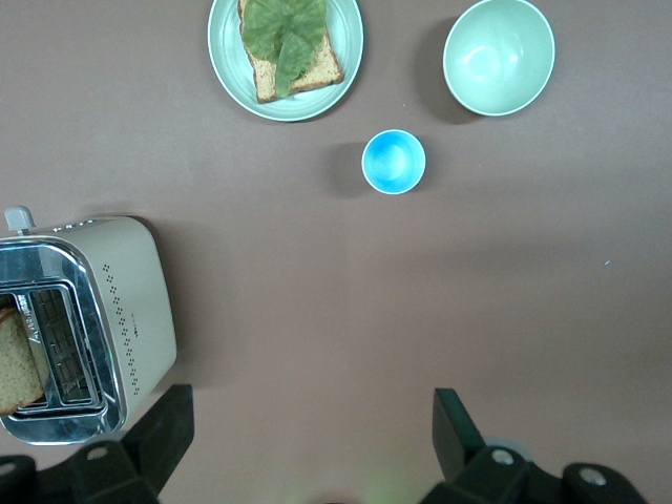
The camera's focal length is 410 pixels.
<question>Where along the depth axis is the plate, counting from the camera?</question>
<answer>~0.527 m.</answer>
<question>For this image, determine the depth of the toaster.</question>
<answer>~0.495 m.</answer>
<question>Locate the pale green bowl with one point.</question>
<answer>(499, 57)</answer>
<question>Between the point at (523, 97) and the point at (624, 349), which is nearer the lens?</question>
<answer>The point at (523, 97).</answer>
<question>How far into the scene is the point at (621, 122), counting from the camera?</question>
<answer>~0.558 m.</answer>
